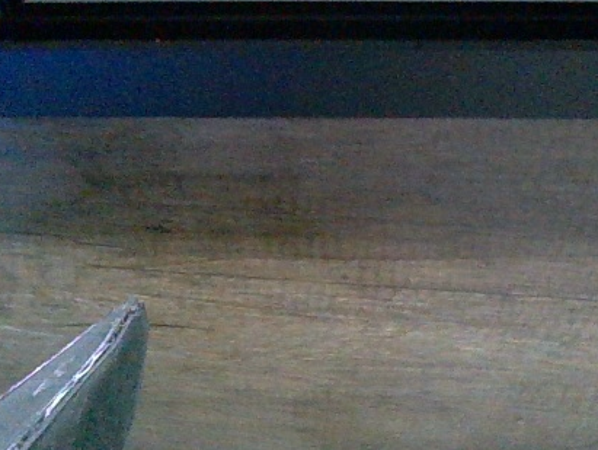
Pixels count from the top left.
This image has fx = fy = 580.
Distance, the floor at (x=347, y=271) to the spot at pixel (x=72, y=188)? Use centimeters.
12.1 centimeters.
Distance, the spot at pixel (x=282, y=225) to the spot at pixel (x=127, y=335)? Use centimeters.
15.4 centimeters.
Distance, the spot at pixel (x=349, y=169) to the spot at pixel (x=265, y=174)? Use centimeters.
3.4 centimeters.
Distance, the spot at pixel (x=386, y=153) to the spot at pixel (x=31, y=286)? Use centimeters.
17.3 centimeters.
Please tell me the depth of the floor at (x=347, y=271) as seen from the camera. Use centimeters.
25.3 centimeters.
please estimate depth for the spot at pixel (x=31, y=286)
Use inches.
10.8 inches.
